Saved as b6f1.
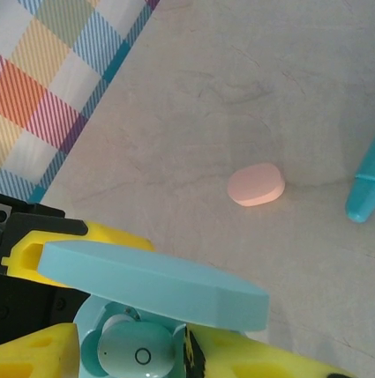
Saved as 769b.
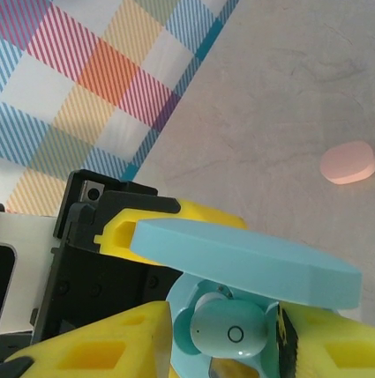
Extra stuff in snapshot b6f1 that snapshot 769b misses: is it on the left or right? right
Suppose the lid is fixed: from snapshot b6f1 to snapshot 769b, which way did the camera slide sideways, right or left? left
